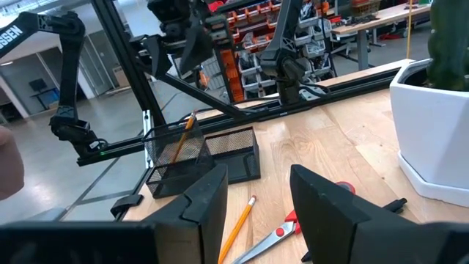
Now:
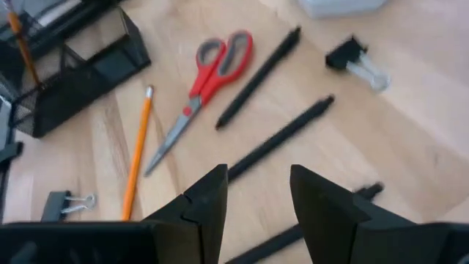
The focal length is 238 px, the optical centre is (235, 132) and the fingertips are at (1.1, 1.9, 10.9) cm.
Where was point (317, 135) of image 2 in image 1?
out of view
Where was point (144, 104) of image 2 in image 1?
[245, 209]
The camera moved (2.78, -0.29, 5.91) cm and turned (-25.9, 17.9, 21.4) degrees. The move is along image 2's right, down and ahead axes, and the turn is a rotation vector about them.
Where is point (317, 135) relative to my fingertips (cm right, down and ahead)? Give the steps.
In image 1: out of view, so can't triangulate
Depth ≈ 20.2 cm
Right of the camera = (x - centre x) * depth / focal length = (317 - 235) * 20.2 / 238 = 7.0 cm
Down from the camera = (y - centre y) * depth / focal length = (135 - 132) * 20.2 / 238 = 0.3 cm
From the fingertips = (right, down, depth) - fingertips = (7.0, 0.3, 20.2) - (1.1, 1.9, 10.9) = (5.9, -1.6, 9.3) cm
Between the fingers? no
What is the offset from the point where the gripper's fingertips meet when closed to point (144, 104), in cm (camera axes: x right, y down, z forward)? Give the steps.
In image 1: (245, 209)
Lens distortion: small
Without the rotation = (245, 209) rotated by (25.9, -17.9, -21.4) degrees = (178, 106)
Shift in x = 178 - 144 = 34 px
Pixels from centre = 178 - 235 = -57 px
Depth = (focal length * move right - pixels from centre * move ahead) / shift = (238 * 2.78 - (-57) * 5.91) / 34 = (661.64 - (-336.87)) / 34 = 998.51 / 34 = 29.4 cm
Right of the camera = (x - centre x) * depth / focal length = (144 - 235) * 29.4 / 238 = -11.2 cm
Down from the camera = (y - centre y) * depth / focal length = (104 - 132) * 29.4 / 238 = -3.5 cm
From the fingertips = (right, down, depth) - fingertips = (-11.2, -3.5, 29.4) - (1.1, 1.9, 10.9) = (-12.3, -5.4, 18.5) cm
Between the fingers? no
